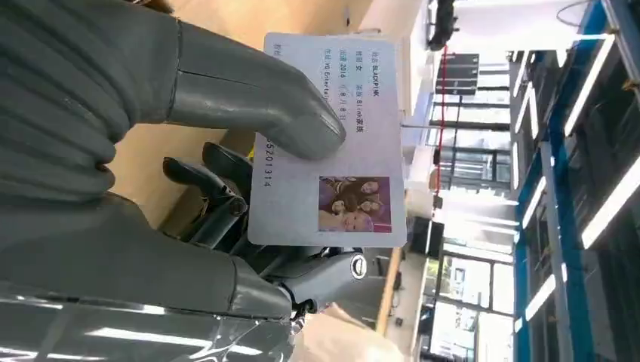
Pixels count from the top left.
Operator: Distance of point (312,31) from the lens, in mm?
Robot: 744 millimetres or so.
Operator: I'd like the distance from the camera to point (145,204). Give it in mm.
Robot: It's about 435 millimetres away.
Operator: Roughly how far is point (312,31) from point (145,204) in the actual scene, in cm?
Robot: ~53.2 centimetres
